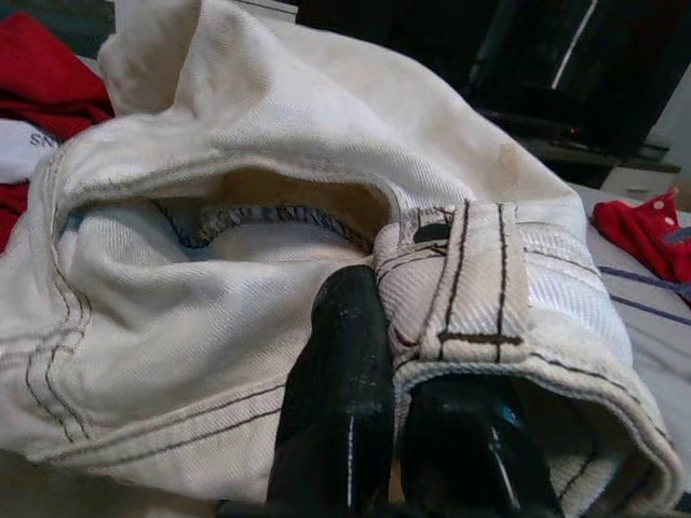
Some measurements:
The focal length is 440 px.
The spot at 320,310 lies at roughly 7.3 cm from the camera.
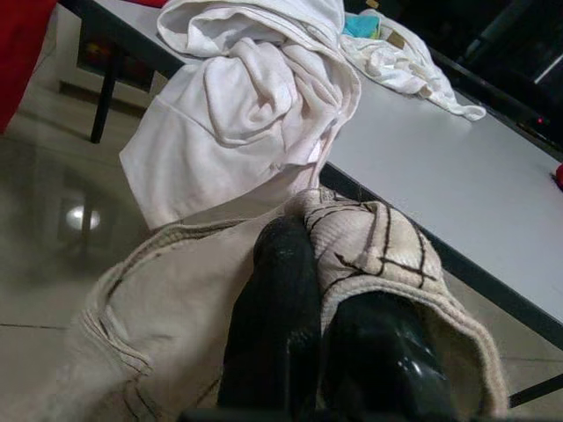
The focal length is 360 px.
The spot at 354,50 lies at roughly 49.3 cm from the camera.
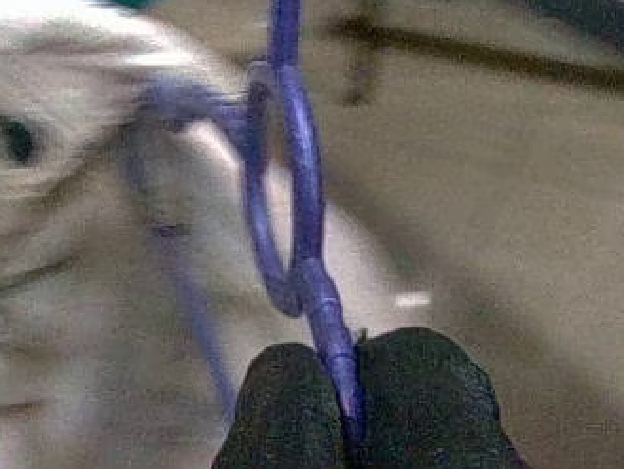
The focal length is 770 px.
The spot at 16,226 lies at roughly 25.8 cm from the camera.
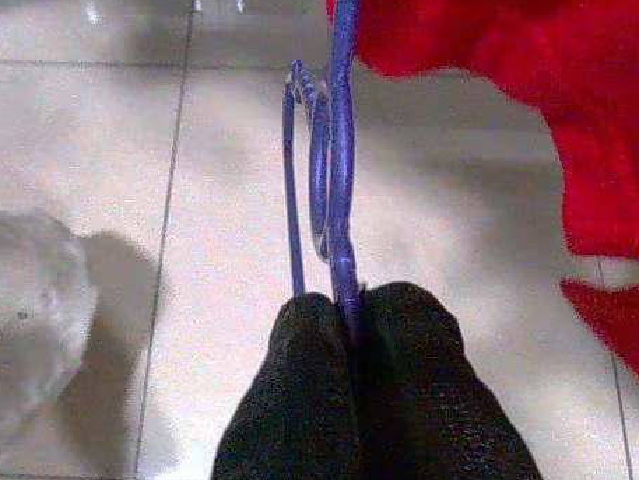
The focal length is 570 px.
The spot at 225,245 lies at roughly 74.4 cm from the camera.
